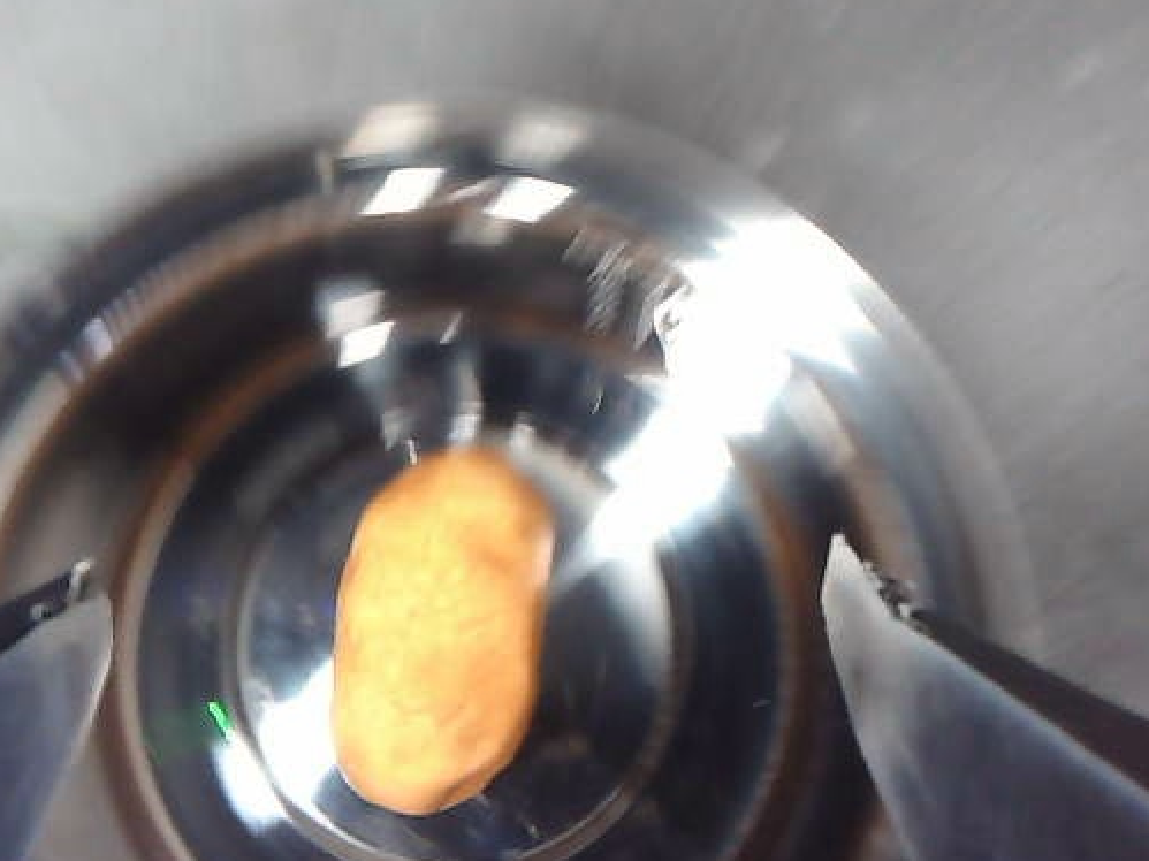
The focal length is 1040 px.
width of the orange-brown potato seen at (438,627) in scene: 2.0 in
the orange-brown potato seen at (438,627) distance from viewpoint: 9.5 in
